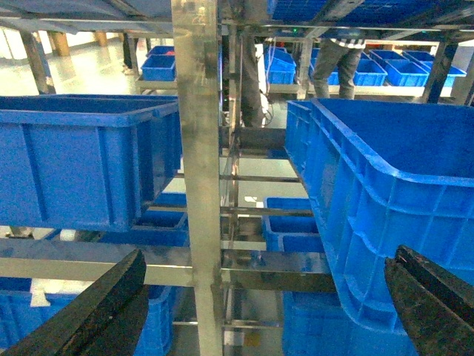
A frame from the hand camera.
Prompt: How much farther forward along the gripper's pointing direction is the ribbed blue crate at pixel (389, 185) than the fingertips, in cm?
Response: 13.3 centimeters

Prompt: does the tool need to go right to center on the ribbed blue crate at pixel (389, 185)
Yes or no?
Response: Yes

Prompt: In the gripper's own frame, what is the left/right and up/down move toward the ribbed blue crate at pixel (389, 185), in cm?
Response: 10.9 centimeters to the right, 5.2 centimeters down

